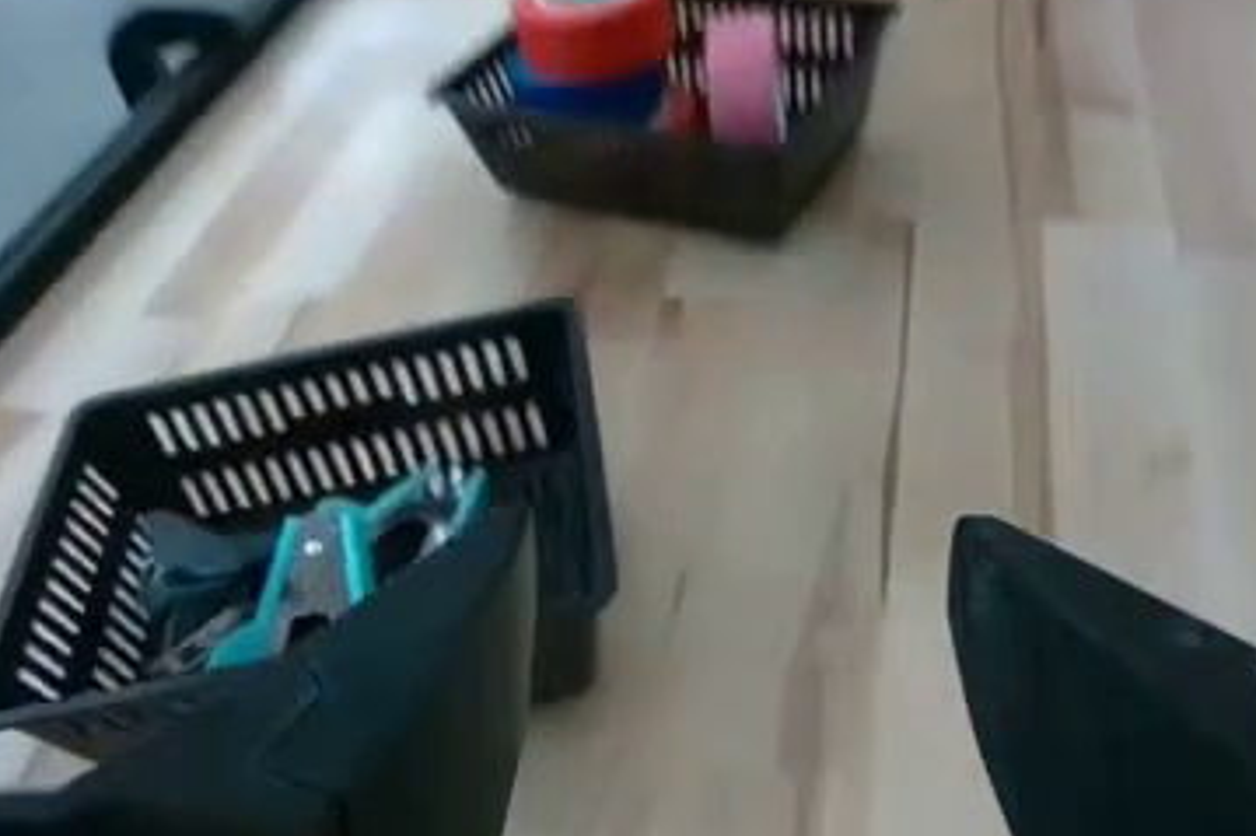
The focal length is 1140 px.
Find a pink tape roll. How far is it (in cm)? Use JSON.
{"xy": [743, 36], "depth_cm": 41.3}
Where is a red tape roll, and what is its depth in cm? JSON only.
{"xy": [596, 22], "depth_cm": 43.4}
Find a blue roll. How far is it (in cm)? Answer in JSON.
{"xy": [624, 96], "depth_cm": 44.2}
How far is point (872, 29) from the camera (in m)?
0.435
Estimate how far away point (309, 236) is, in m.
0.486
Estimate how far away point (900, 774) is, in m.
0.268
